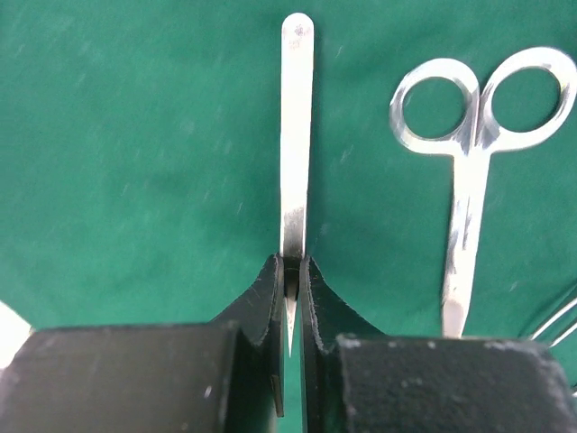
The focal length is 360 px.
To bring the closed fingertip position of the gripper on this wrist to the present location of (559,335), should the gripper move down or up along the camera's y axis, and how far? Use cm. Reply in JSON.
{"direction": "down", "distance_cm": 3.1}

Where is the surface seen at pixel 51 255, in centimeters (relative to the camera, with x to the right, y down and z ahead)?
(-12.5, 1.7, 17.9)

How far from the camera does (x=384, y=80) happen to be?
0.111 metres

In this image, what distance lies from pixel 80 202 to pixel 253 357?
147 millimetres

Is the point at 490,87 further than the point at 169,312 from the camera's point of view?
No

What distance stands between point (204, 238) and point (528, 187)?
12.8 centimetres

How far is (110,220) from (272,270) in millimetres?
87

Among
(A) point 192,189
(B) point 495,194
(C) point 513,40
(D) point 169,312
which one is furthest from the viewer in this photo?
(D) point 169,312

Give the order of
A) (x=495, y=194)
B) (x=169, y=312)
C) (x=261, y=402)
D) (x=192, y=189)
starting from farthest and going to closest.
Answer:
(x=169, y=312), (x=192, y=189), (x=495, y=194), (x=261, y=402)

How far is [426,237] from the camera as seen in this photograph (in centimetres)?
13.9

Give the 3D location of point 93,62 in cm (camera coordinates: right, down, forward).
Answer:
(-7.1, -5.6, 12.4)

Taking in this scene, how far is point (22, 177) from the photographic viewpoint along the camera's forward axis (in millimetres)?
156

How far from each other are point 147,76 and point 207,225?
0.062 metres

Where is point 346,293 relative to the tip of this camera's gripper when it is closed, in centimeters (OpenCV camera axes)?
(2.4, 1.4, 1.1)

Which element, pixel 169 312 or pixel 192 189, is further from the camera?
pixel 169 312

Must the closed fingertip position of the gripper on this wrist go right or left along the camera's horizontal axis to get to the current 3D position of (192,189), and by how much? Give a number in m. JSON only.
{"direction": "left", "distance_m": 0.041}

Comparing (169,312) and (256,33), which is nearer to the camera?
(256,33)

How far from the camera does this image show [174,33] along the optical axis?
0.114m

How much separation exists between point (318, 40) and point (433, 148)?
51 mm

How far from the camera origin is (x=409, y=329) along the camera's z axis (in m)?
0.165

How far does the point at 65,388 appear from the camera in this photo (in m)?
0.030

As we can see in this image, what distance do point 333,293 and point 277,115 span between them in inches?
2.51

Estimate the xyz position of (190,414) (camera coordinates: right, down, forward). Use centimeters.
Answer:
(-0.9, 1.6, 2.9)

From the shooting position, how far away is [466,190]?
0.126 meters

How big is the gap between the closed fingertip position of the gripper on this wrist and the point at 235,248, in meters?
0.027

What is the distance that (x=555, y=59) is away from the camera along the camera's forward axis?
0.100 metres

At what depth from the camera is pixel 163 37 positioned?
4.55 inches
